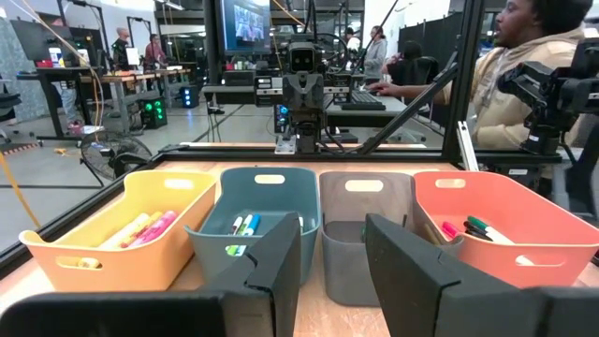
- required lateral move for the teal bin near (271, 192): left
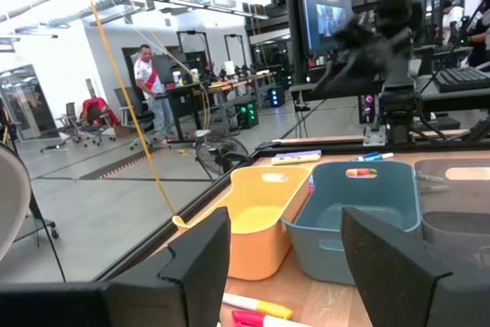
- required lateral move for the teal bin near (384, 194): right
